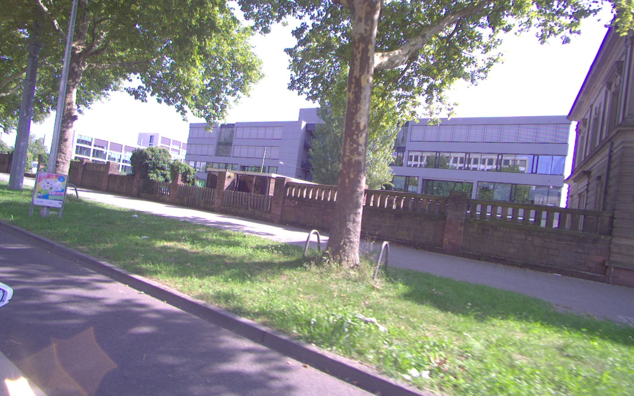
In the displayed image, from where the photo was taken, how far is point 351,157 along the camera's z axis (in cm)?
664

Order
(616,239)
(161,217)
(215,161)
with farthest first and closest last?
(215,161) > (161,217) > (616,239)

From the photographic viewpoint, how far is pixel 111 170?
1104 inches

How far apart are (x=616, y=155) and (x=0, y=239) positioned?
58.9 ft

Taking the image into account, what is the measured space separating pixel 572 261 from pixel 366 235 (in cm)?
788

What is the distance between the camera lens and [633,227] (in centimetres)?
1085

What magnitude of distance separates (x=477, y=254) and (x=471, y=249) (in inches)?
13.4

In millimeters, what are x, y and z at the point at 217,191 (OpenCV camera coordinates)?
(-6495, -969, 20901)

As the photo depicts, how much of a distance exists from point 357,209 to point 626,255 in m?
10.5

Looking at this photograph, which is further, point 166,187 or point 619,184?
point 166,187

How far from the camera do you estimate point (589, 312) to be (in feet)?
21.7

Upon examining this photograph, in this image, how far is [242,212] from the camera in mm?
19676

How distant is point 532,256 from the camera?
1225cm

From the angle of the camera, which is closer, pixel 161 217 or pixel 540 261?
pixel 540 261

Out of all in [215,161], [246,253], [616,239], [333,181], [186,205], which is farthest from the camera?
[215,161]

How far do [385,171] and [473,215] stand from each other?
56.4ft

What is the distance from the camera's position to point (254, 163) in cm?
6532

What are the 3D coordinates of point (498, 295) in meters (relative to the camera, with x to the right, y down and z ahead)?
(3.79, 1.79, 6.86)

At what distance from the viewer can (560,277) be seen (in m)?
11.2

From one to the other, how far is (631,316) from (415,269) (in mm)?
4491

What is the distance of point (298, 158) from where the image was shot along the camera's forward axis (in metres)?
60.2

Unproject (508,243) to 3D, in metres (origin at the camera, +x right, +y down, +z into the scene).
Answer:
(7.38, 1.36, 12.67)

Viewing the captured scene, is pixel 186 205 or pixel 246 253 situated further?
pixel 186 205
